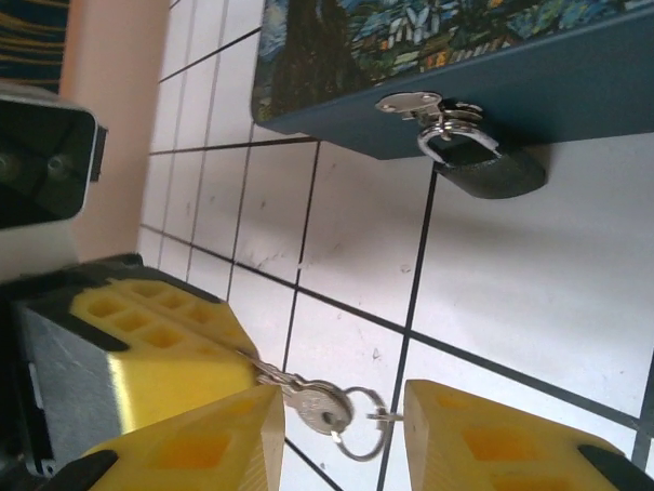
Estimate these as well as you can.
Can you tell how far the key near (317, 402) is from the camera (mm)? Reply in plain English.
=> Measured from the camera, the key near (317, 402) is 118 mm away.
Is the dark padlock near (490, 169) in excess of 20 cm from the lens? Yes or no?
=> No
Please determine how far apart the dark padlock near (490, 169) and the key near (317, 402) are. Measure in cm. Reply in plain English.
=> Going straight from the dark padlock near (490, 169) to the key near (317, 402) covers 10.0 cm.
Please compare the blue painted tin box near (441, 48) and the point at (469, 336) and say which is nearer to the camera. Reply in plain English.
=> Checking the blue painted tin box near (441, 48) against the point at (469, 336), the one with less depth is the blue painted tin box near (441, 48).
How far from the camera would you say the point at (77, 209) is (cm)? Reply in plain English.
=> The point at (77, 209) sits 15.3 cm from the camera.
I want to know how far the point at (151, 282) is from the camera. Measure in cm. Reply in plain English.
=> In camera coordinates, the point at (151, 282) has a depth of 15.3 cm.
